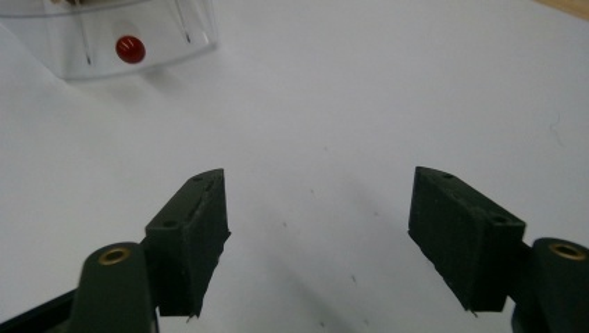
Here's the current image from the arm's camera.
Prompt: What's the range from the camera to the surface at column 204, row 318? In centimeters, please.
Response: 14.4 centimeters

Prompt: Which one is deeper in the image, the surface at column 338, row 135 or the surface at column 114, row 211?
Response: The surface at column 338, row 135

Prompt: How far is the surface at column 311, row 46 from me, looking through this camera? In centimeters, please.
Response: 24.7 centimeters

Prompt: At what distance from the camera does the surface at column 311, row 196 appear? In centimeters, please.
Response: 17.8 centimeters

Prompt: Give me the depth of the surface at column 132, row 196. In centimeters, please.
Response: 17.5 centimeters

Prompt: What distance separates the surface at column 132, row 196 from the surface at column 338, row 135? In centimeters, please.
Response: 13.2 centimeters

